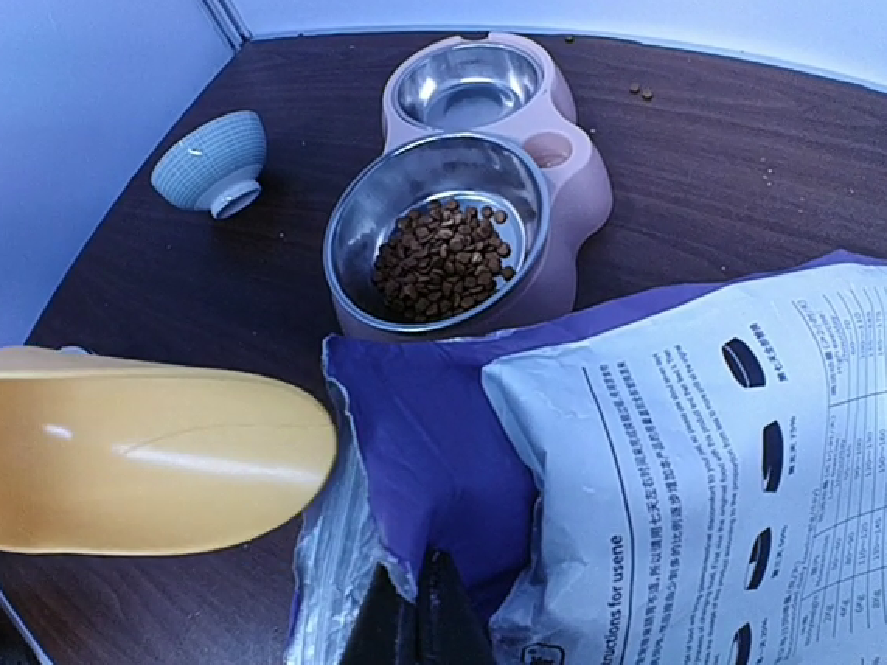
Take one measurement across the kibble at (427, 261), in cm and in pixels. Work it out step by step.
Actual span ≈ 8.7 cm
Endpoints: (375, 268), (509, 251)
Span in the image = √((509 − 375)² + (268 − 251)²) = 135 px
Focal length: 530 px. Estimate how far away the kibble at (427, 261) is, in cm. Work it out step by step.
Depth = focal length × actual span ÷ span in the image = 530 × 8.7 ÷ 135 = 34.2 cm
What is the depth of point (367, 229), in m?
0.35
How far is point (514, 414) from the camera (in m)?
0.13
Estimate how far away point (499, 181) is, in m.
0.33
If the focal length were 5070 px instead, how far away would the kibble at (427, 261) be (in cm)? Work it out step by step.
Depth = focal length × actual span ÷ span in the image = 5070 × 8.7 ÷ 135 = 326.7 cm
